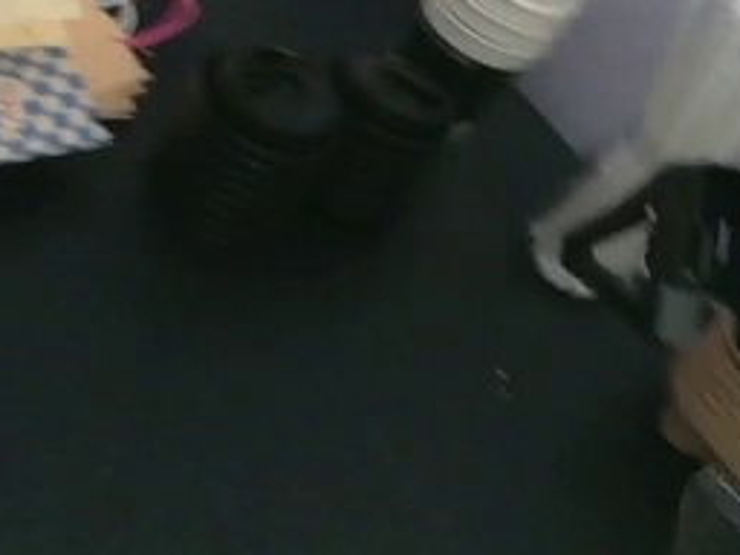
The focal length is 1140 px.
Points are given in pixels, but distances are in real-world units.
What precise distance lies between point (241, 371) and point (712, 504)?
0.530 meters

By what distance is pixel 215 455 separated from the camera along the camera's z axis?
577 millimetres

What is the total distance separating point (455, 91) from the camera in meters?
0.761

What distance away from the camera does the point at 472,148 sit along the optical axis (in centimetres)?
84.1

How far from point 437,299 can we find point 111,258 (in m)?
0.213

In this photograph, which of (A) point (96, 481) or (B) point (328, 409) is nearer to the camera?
(A) point (96, 481)

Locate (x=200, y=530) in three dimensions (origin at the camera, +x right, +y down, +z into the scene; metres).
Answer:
(-0.082, 0.119, 0.548)

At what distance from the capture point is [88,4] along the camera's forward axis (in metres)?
0.681

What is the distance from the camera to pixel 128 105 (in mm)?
681

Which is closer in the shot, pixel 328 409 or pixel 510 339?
pixel 328 409

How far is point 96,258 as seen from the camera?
0.614 meters

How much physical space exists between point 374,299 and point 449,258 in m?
0.078

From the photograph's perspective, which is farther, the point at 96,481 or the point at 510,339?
the point at 510,339

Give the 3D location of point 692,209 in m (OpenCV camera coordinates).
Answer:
(0.113, -0.025, 0.425)

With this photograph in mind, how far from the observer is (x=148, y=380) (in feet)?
1.916

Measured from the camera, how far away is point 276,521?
572mm

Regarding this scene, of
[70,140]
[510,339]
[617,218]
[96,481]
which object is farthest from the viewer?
[510,339]

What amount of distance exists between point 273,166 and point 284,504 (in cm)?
17.6

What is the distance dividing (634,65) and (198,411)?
496mm

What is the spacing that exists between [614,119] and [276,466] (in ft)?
1.569

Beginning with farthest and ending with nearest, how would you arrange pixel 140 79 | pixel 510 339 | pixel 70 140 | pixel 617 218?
pixel 510 339 > pixel 140 79 > pixel 70 140 > pixel 617 218

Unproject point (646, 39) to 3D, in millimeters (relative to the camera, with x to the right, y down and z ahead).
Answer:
(210, -185, 900)

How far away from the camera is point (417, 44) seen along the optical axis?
76.1 cm
